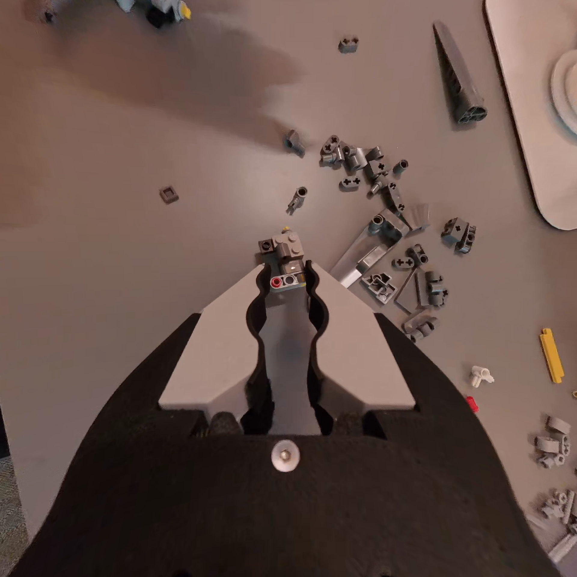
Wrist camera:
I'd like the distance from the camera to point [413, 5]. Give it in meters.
0.195 m

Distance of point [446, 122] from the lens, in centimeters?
19.4 cm

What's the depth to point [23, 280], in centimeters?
12.9 cm

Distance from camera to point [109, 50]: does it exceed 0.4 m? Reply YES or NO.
NO

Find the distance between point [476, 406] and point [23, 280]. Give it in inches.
11.6 in

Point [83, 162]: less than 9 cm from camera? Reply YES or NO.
NO

